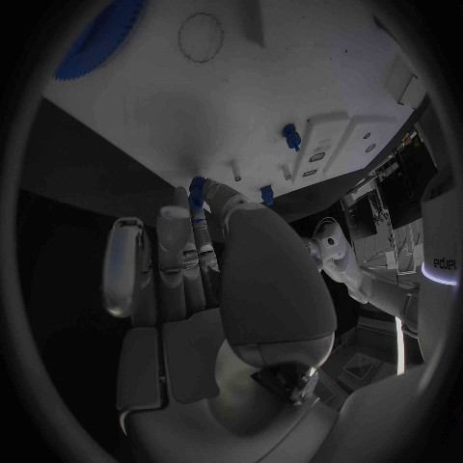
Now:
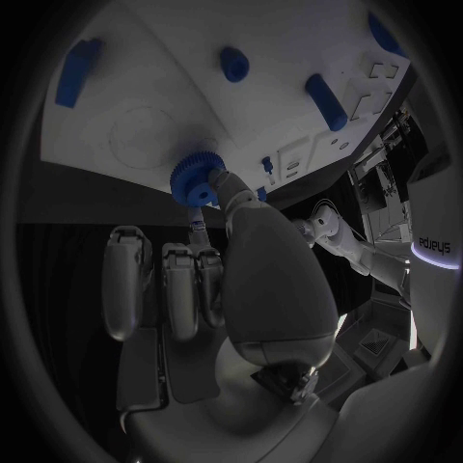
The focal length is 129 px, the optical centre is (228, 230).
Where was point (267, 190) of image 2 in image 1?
[275, 192]
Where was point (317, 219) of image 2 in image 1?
[326, 238]
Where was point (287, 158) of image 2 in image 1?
[316, 139]
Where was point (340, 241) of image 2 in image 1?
[345, 266]
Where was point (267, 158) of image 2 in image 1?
[291, 127]
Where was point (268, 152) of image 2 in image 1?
[297, 116]
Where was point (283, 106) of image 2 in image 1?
out of view
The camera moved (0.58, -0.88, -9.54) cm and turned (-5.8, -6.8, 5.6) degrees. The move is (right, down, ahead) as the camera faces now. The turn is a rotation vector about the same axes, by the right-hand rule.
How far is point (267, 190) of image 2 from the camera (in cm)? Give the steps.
In image 1: (275, 192)
Lens distortion: too large to triangulate
Depth by eye ≈ 31.7 cm
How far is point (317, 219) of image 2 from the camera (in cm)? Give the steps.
In image 1: (326, 238)
Lens distortion: too large to triangulate
Depth by eye ≈ 34.9 cm
